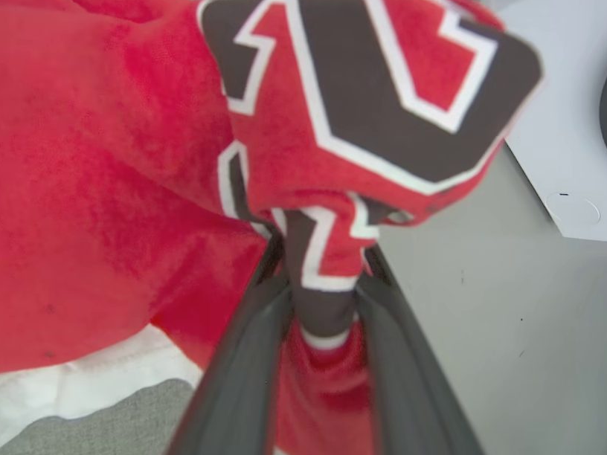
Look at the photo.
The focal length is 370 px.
What's the distance from my viewpoint to the spot at pixel (80, 389)?
A) 589mm
B) 296mm
C) 149mm
C
What's the distance from my viewpoint to the spot at pixel (36, 451)?
A) 148mm
B) 233mm
A
What's the distance from my viewpoint to the spot at pixel (159, 383)?
A) 19mm
B) 40mm
C) 168mm
D) 82mm
C
What's the distance from my viewpoint to the spot at pixel (13, 445)?
A) 99mm
B) 144mm
C) 68mm
B
